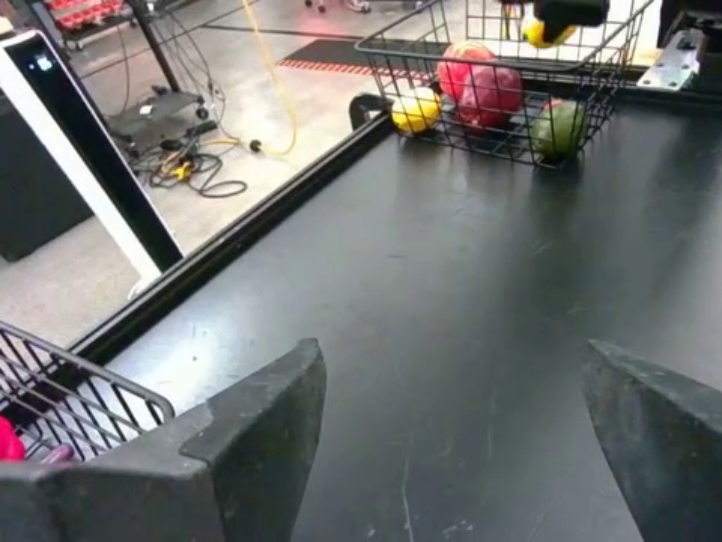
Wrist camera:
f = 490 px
The camera is separated from point (x=689, y=179) by 449 mm.
When point (x=653, y=294) and point (x=715, y=66) are compared by distance to the camera, the closer is point (x=653, y=294).
The z-distance from the camera to point (x=146, y=223) is 1690 mm.
When point (x=74, y=347) and point (x=385, y=170) are compared by camera distance, the farther is point (x=385, y=170).
